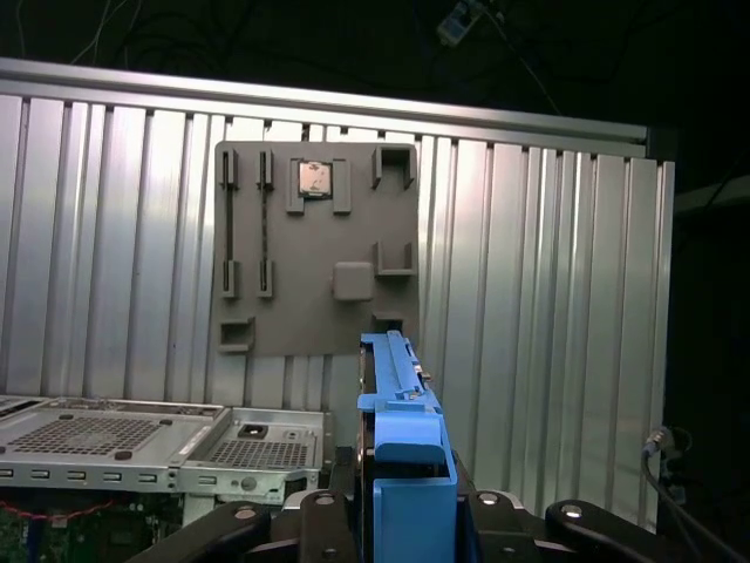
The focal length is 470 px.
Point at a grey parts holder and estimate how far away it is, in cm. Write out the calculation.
Position in the image: (316, 239)
Edge pixels: (315, 143), (315, 353)
Span in the image = 353 - 143 = 210 px
Real span: about 21.6 cm
Depth = focal length * real span / span in the image = 470 * 21.6 / 210 = 48.3 cm
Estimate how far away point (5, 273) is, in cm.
45.5
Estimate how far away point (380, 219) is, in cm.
48.3
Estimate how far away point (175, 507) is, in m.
0.444
